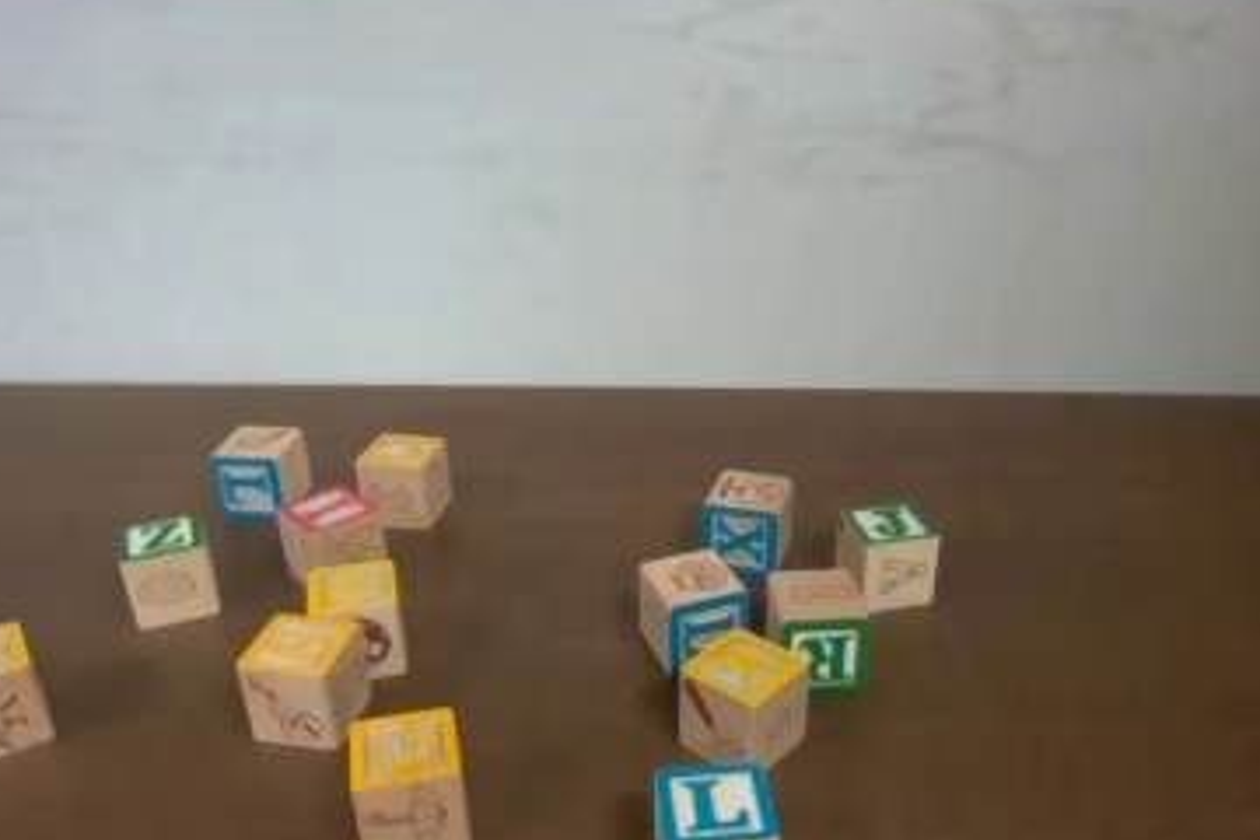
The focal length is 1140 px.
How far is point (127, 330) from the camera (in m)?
0.635
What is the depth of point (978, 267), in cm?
59.5
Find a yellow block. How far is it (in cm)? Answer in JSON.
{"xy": [404, 747], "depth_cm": 32.9}
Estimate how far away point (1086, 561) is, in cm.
47.7
